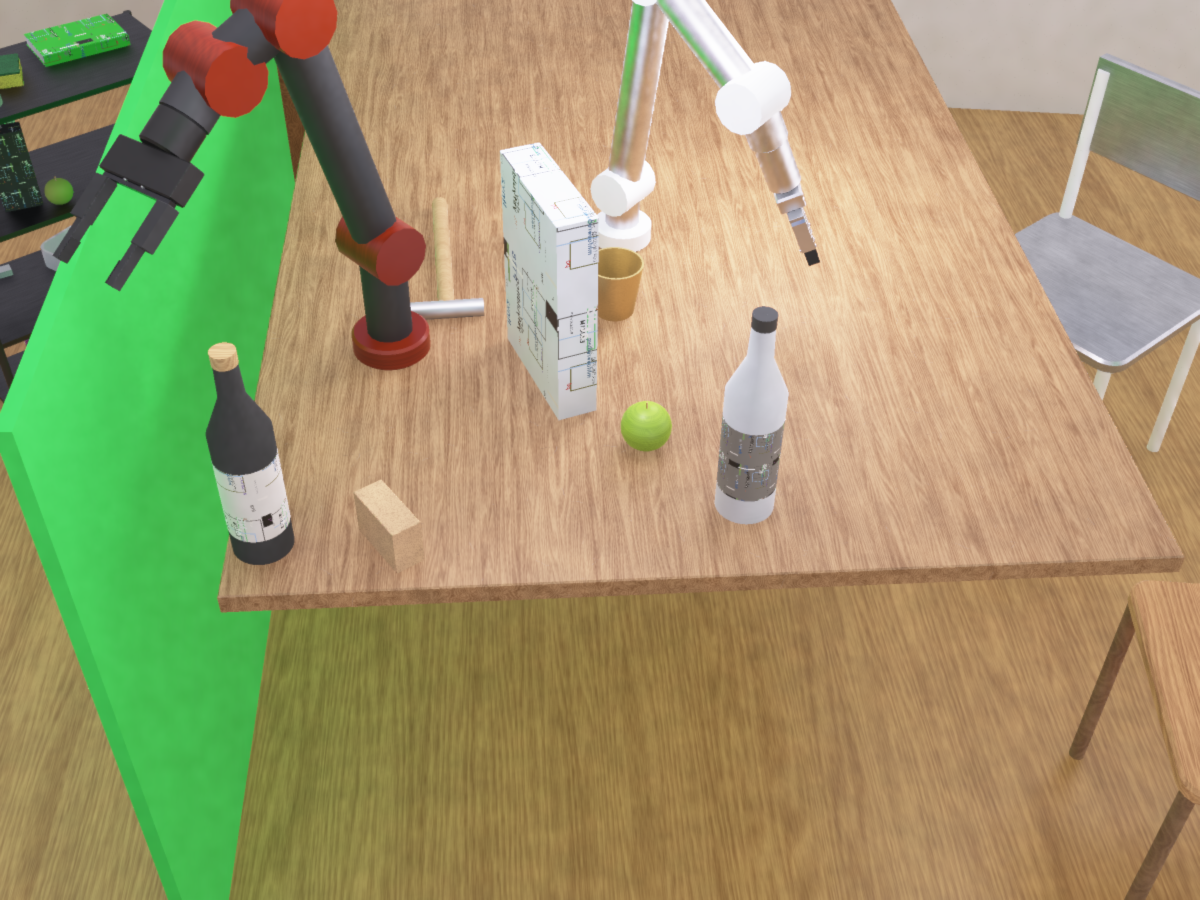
Am I right that the spot at pixel x=126, y=148 is closer to the camera than the cup at x=618, y=282, or not?
A) No B) Yes
B) Yes

Which lies at a shorter distance from the camera: the spot at pixel x=871, y=70 or the bottle at x=247, y=467?
A) the bottle at x=247, y=467 B) the spot at pixel x=871, y=70
A) the bottle at x=247, y=467

Camera distance of the box at x=551, y=278?
A) 46.9 ft B) 23.3 ft C) 5.8 ft D) 11.6 ft
C) 5.8 ft

Is the spot at pixel x=312, y=163 at a shallower depth than the spot at pixel x=764, y=471?
A) No B) Yes
A) No

How far away from the viewer does the spot at pixel x=428, y=351 sit?
A) 14.2 ft B) 6.6 ft
B) 6.6 ft

What distance is the spot at pixel x=145, y=638 from the camera at?
A) 3.1 ft B) 6.3 ft C) 1.5 ft D) 0.7 ft
B) 6.3 ft

Find the depth of the spot at pixel x=134, y=401.
A) 2.9 ft B) 13.6 ft C) 6.3 ft D) 29.5 ft
C) 6.3 ft

